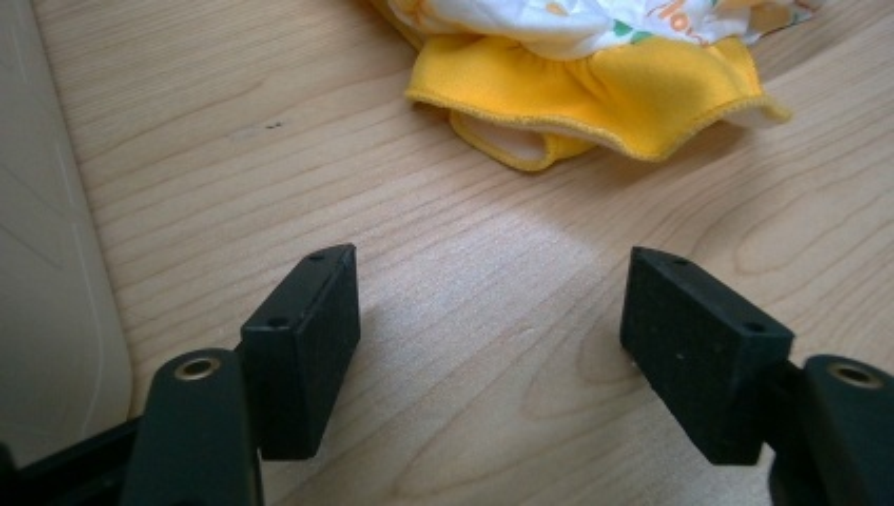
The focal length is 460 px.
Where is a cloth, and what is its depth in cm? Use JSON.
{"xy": [629, 100], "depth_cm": 11.2}
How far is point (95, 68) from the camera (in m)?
0.15
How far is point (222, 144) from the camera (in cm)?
13.6
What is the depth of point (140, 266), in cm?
11.6
